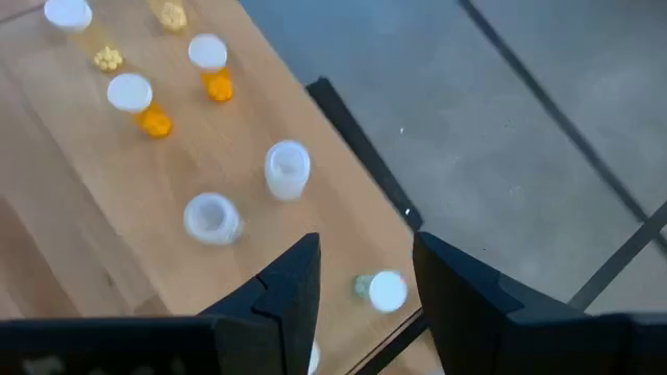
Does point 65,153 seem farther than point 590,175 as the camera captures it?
No

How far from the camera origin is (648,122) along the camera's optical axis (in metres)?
1.720

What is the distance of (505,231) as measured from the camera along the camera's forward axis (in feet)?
4.683

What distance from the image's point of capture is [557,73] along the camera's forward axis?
168.3 cm

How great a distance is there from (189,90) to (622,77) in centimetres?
224.1

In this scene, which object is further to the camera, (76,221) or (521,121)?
(521,121)

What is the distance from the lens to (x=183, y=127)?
29.0 centimetres

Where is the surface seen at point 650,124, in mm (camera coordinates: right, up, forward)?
(1600, 328, 1719)

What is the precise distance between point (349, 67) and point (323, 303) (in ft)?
4.437

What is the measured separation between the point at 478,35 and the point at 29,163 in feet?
5.852

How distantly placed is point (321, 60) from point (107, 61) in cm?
125.7

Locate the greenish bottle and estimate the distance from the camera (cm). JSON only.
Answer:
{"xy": [380, 290], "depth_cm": 22.6}

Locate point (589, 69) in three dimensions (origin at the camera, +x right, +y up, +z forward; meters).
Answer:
(1.292, 0.618, 1.730)

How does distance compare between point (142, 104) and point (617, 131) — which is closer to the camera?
point (142, 104)

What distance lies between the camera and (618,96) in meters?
1.724

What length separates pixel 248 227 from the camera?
0.281 m

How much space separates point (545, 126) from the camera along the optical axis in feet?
5.225

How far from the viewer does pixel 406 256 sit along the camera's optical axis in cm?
29.8
